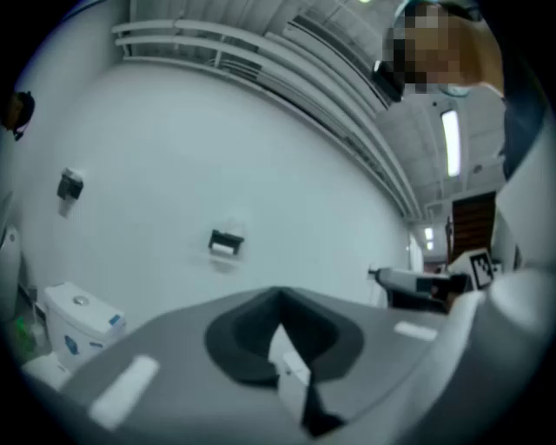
> Kindly provide the distance between point [293, 124] and point [350, 258]. Give it in millimetres.
about 1512 millimetres
> Can you tell me whether point [290, 109] or point [219, 165] is closer to the camera?
point [219, 165]
> Looking at this photo, what's the depth of point [304, 182]? Give it in millimetres.
about 1080 millimetres
> closest to cam between point [293, 124] and point [199, 113]?
point [199, 113]
> Checking: how far is point [350, 258] from my camera right now? Give it in millimetres.
about 1245 millimetres
> How far does point [276, 100] lie from the point of view of this shot? Give it in millimetres.
about 1034 millimetres
> How far is point [276, 100] located from point [219, 165]? Give it in millimetres.
about 981 millimetres
